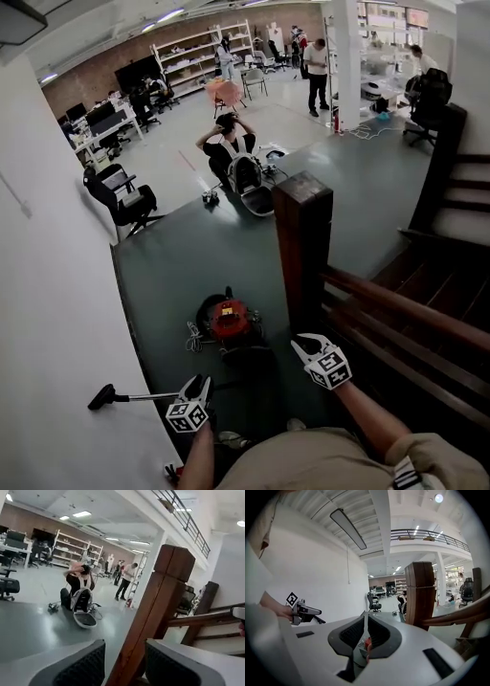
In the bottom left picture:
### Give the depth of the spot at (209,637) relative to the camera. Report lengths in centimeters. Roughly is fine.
152 centimeters.

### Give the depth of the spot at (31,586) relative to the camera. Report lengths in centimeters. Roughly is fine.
317 centimeters.

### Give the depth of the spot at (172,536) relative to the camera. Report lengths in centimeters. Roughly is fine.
360 centimeters.

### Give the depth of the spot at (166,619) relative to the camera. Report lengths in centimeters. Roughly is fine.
64 centimeters.

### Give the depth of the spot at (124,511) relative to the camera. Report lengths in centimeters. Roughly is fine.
352 centimeters.

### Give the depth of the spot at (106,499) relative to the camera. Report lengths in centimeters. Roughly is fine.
301 centimeters.

